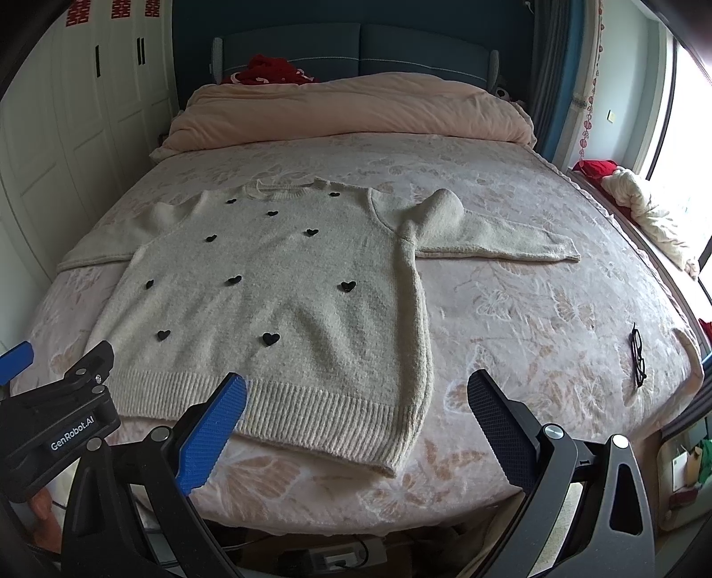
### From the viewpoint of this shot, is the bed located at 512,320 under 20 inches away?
yes

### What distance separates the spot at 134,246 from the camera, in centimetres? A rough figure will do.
41

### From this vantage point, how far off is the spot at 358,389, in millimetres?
263

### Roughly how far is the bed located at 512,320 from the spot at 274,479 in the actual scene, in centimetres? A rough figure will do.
35

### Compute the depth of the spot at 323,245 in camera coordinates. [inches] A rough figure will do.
16

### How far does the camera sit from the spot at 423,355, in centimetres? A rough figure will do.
28

